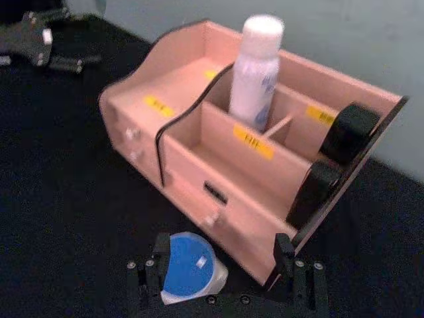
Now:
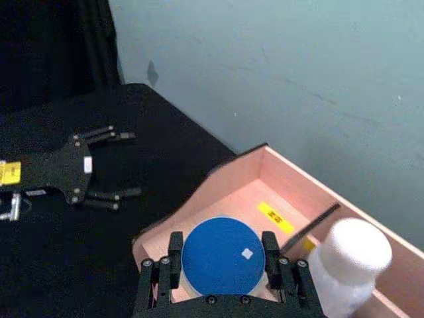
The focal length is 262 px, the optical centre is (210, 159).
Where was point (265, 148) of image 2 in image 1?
[207, 24]
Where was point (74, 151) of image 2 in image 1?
[31, 26]
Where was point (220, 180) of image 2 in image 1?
[170, 49]
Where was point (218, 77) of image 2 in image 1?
out of view
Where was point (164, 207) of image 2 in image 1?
hidden
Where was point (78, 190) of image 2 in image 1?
[42, 55]
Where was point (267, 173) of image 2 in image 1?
[211, 50]
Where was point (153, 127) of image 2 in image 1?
[106, 49]
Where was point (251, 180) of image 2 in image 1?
[197, 57]
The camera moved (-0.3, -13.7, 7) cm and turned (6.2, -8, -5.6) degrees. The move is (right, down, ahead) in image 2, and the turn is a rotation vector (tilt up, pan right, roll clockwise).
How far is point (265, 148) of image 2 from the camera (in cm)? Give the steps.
In image 1: (207, 24)
Lens distortion: small
Corrected for the turn = (207, 24) rotated by (-6.2, 8, 5.6) degrees = (254, 59)
Shift in y = 59 − 148 = -89 px
Pixels from centre = 59 − 159 = -100 px
Depth = (focal length × move down − pixels from centre × move ahead) ÷ shift = (262 × (-13.7) − (-100) × 7) ÷ (-89) = (-3589.4 − (-700)) ÷ (-89) = -2889.4 ÷ (-89) = 32.5 cm
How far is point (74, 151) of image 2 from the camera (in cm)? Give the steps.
In image 1: (31, 26)
Lens distortion: small
Corrected for the turn = (31, 26) rotated by (-6.2, 8, 5.6) degrees = (98, 55)
Shift in y = 55 − 151 = -96 px
Pixels from centre = 55 − 159 = -104 px
Depth = (focal length × move down − pixels from centre × move ahead) ÷ shift = (262 × (-13.7) − (-104) × 7) ÷ (-96) = (-3589.4 − (-728)) ÷ (-96) = -2861.4 ÷ (-96) = 29.8 cm
